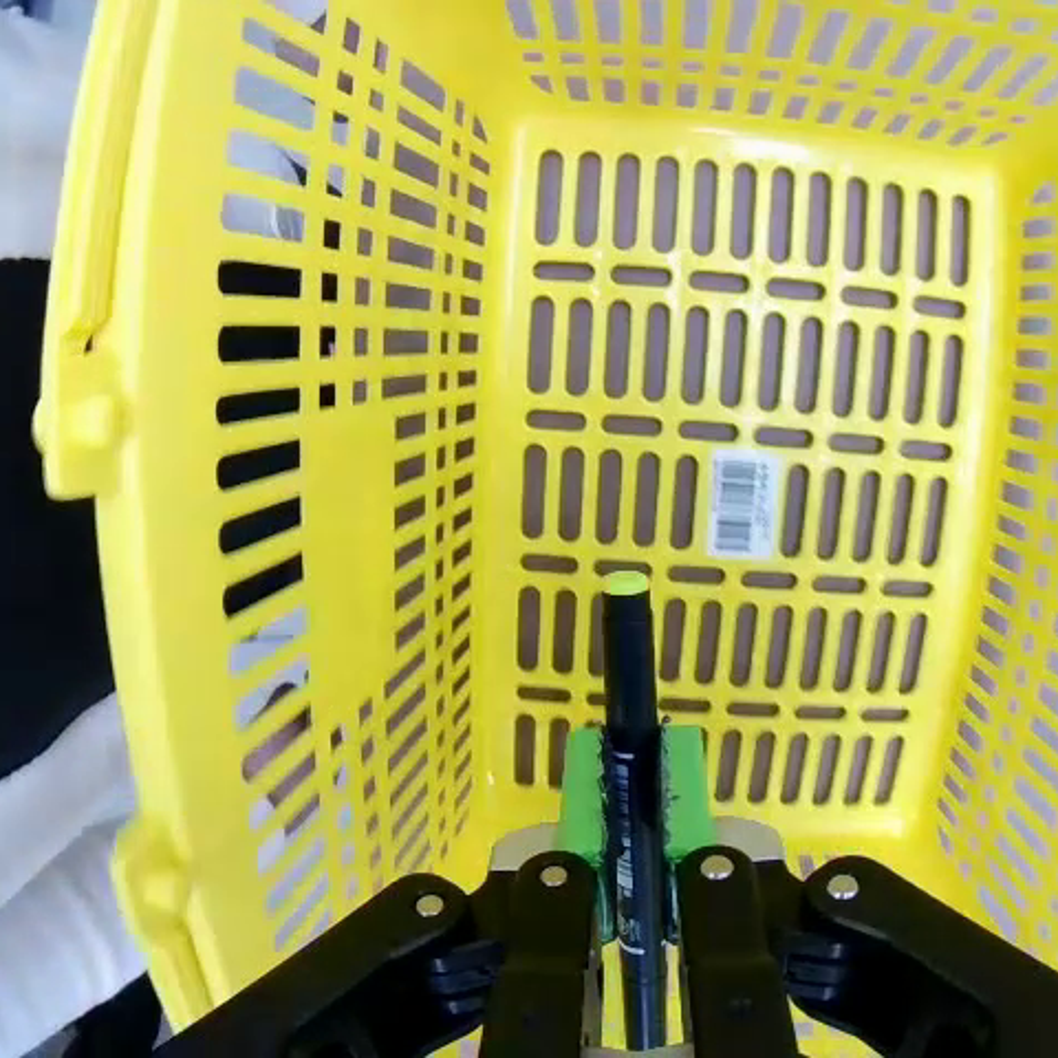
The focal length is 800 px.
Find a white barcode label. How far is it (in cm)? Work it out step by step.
Location: (746, 474)
Edges: (741, 555), (746, 449)
Apparent size = √((746 - 741)² + (555 - 449)²) = 106 px
Actual size ≈ 3.9 cm
Distance from the camera = focal length × actual size / apparent size = 800 × 3.9 / 106 = 29.4 cm
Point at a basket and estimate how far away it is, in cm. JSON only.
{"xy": [882, 325], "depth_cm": 27.5}
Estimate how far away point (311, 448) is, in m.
0.164
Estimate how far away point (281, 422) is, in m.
0.149
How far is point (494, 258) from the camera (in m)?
0.267
